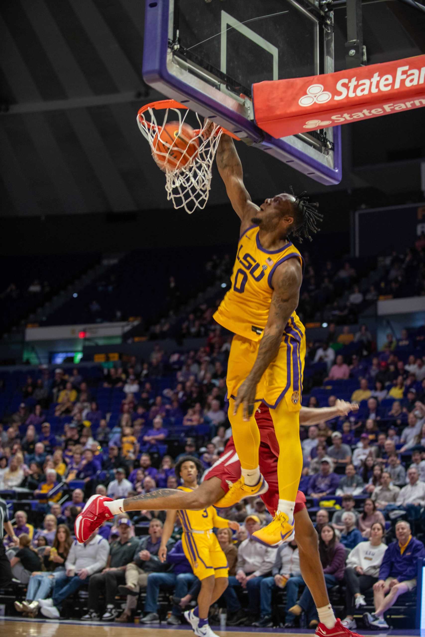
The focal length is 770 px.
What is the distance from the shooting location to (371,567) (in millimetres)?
9586

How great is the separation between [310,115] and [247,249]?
3.34 feet

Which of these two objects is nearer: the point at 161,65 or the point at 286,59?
the point at 161,65

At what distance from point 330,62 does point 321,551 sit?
6207mm

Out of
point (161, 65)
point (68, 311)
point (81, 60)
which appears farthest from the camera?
point (68, 311)

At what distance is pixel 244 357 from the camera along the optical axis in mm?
5418

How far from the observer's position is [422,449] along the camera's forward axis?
41.0 feet

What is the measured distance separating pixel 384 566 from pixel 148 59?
7.04 meters

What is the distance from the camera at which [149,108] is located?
5941 mm

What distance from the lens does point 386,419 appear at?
14391 millimetres

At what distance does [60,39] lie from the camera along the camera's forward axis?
21375mm

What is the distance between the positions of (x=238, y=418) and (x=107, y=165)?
21.8 m

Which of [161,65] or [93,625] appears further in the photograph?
[93,625]

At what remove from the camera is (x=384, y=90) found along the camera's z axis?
511 centimetres

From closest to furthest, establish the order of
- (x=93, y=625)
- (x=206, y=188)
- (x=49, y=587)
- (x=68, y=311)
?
(x=206, y=188) → (x=93, y=625) → (x=49, y=587) → (x=68, y=311)

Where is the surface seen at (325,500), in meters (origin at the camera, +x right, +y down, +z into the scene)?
(1.74, 2.80, 11.90)

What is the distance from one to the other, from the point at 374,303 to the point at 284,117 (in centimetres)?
1675

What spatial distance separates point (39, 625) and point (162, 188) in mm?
19625

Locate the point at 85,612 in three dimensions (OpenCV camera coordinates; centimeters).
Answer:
(-182, 421, 1106)

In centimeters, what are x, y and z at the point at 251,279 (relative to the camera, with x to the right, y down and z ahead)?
(27, -27, 534)

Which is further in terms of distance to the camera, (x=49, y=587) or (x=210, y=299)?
(x=210, y=299)

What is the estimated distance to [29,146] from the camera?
993 inches

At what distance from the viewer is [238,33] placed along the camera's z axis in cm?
545
